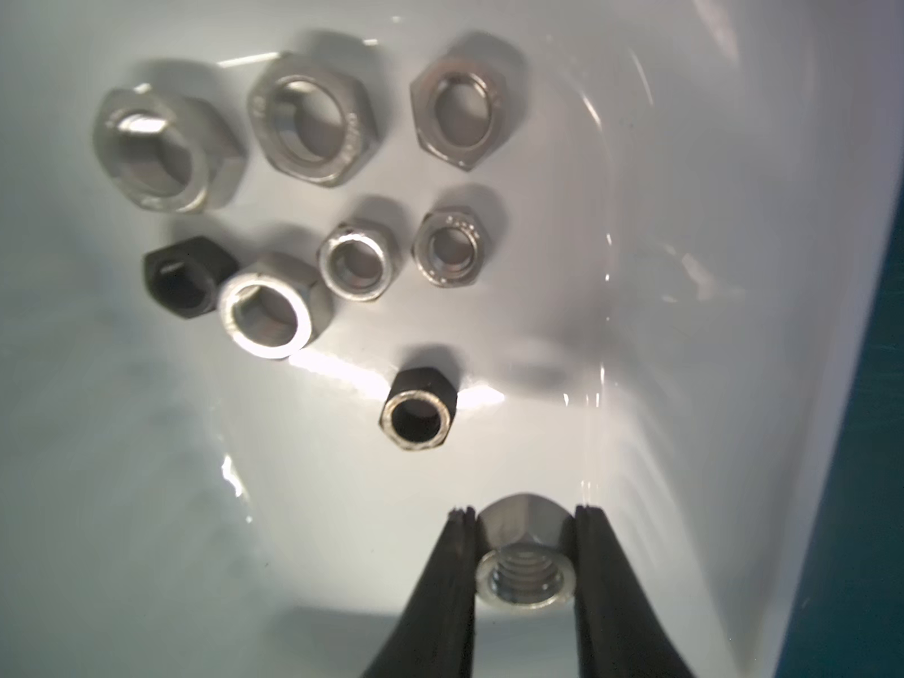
**Is 2.7cm more than the distance from the fingertips to the hex nut at (421, 401)?
A. Yes
B. No**
B

